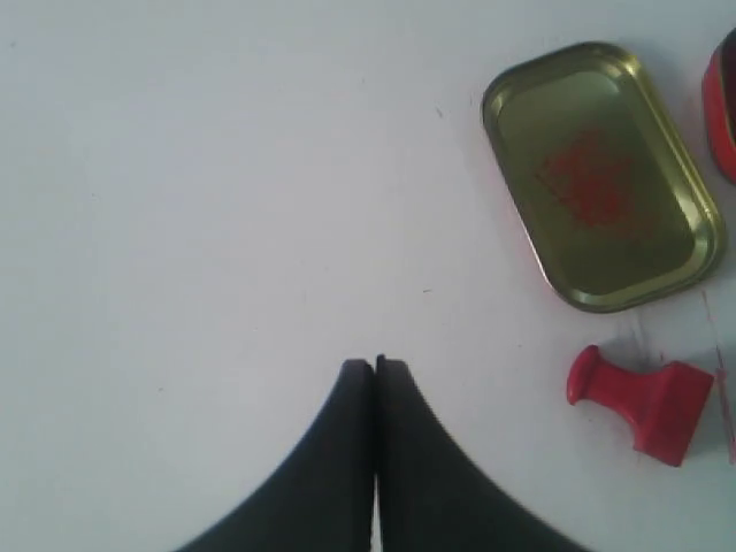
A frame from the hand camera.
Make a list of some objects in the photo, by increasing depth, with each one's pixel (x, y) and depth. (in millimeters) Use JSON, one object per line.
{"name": "red container", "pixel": [719, 89], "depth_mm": 272}
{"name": "gold metal tray", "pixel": [616, 214], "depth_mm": 285}

